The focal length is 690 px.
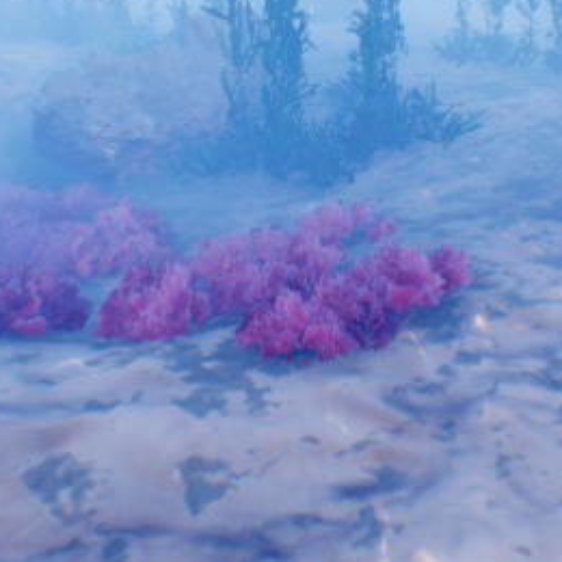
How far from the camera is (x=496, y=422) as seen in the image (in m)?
5.00

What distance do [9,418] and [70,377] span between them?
27.5 inches

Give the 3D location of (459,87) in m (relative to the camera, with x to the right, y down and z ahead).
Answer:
(4.29, -4.65, 15.75)

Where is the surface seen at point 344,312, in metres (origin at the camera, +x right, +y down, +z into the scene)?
(0.56, 0.21, 6.08)

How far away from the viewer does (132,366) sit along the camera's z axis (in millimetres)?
6045

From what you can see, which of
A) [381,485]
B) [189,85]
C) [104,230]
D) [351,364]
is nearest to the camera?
[381,485]

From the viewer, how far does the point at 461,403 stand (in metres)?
5.22

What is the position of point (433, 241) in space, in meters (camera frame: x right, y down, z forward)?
(1.97, -0.57, 8.89)

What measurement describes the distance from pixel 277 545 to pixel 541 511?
1.52 m

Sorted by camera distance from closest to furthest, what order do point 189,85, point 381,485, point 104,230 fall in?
1. point 381,485
2. point 104,230
3. point 189,85

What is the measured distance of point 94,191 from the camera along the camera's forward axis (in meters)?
13.4

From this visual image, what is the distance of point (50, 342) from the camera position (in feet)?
22.2

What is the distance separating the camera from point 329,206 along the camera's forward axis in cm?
1000

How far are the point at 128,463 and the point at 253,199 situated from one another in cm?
857

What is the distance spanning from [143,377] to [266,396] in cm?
108

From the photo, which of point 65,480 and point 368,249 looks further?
point 368,249

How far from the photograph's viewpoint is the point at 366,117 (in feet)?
40.2

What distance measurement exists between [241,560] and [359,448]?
3.61 ft

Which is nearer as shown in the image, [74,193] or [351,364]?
[351,364]

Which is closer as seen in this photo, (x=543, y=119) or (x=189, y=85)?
(x=543, y=119)

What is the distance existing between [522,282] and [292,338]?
8.75 feet

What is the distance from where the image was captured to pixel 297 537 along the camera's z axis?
4.25 metres

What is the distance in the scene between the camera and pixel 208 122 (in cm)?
1544
